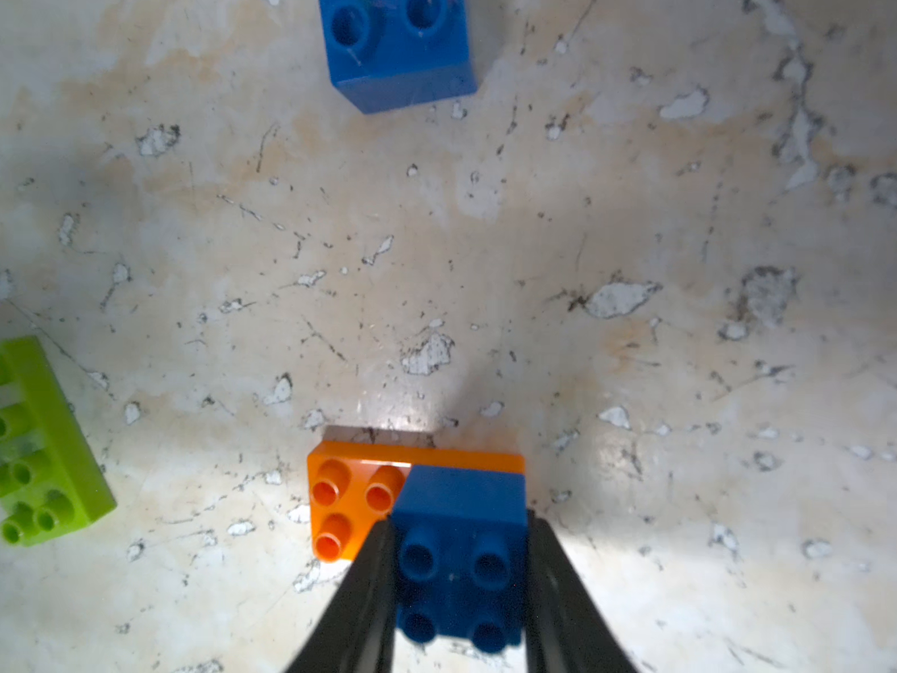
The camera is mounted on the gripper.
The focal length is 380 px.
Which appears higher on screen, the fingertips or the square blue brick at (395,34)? The square blue brick at (395,34) is higher in the photo.
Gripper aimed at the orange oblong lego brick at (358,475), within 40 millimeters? Yep.
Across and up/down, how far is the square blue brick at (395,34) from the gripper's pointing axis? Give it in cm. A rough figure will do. Shift 1 centimeter to the left and 10 centimeters up.
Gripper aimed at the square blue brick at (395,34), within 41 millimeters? Nope.
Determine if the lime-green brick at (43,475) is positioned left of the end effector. Yep.
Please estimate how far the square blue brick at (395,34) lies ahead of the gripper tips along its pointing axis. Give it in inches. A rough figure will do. 1 inch.
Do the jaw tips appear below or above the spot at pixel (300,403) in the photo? The jaw tips appear below the spot at pixel (300,403) in the photo.
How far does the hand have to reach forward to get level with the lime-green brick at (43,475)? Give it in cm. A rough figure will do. 2 centimeters.
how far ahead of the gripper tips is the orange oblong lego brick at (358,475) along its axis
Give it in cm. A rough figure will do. 1 centimeter.
